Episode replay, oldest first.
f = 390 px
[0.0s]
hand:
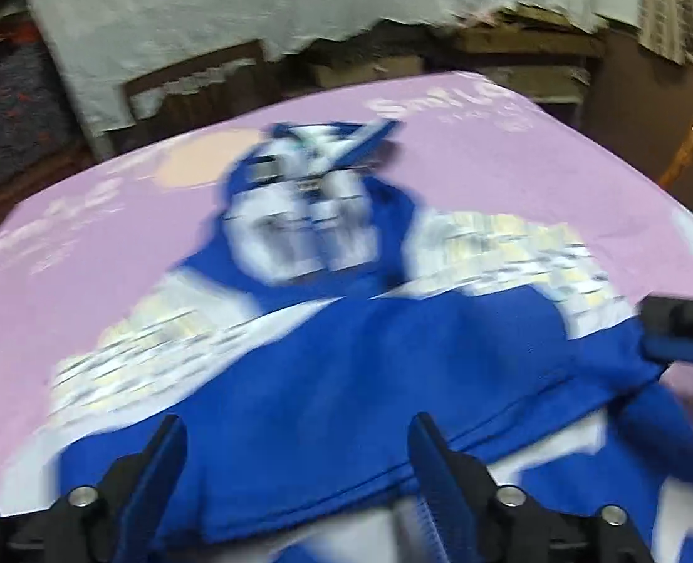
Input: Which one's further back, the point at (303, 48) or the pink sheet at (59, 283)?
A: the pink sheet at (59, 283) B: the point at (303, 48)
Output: B
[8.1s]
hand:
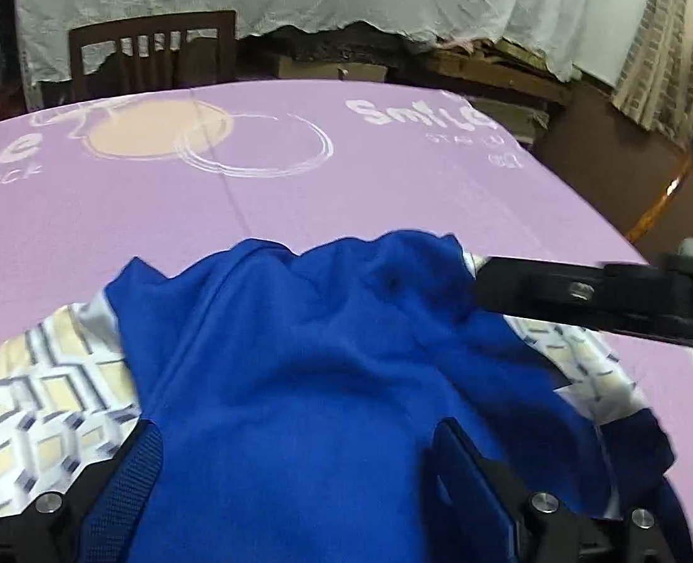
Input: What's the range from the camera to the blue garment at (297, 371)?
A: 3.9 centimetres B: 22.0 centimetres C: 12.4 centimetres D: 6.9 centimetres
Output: C
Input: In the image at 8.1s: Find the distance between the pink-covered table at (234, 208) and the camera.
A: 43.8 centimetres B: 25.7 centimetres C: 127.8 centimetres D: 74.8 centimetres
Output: B
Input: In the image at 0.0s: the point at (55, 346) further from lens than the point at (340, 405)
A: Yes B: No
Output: A
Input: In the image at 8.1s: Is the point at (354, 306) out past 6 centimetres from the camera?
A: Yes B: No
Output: A
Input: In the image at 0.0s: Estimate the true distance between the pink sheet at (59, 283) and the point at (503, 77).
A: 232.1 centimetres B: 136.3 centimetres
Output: B
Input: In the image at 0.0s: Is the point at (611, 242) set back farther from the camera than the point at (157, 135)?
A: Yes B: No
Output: B
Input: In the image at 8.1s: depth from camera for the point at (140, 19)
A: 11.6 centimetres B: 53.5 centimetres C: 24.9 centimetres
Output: B
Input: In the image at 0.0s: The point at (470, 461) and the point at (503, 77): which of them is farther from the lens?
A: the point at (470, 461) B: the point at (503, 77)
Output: B
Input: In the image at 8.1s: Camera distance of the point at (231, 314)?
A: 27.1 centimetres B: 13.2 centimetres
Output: B
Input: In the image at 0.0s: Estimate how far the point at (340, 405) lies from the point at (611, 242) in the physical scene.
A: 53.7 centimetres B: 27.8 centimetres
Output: B
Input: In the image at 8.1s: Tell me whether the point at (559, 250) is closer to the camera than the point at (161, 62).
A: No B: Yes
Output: B
